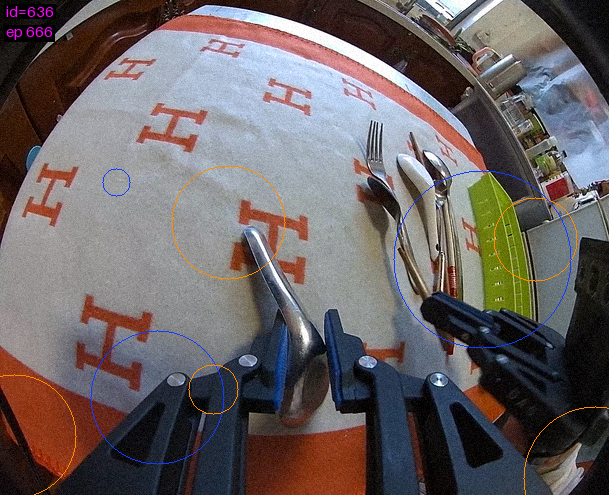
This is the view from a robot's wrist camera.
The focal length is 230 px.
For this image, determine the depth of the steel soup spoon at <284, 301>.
~4.6 inches
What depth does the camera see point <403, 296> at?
~6.8 inches
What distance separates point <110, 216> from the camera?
~4.1 inches
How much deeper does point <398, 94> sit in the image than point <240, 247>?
~6.0 inches
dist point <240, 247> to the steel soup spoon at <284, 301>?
~1.7 inches
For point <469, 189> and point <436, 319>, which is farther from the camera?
Point <469, 189>
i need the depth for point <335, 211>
~6.5 inches
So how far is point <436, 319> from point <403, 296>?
~1.6 inches
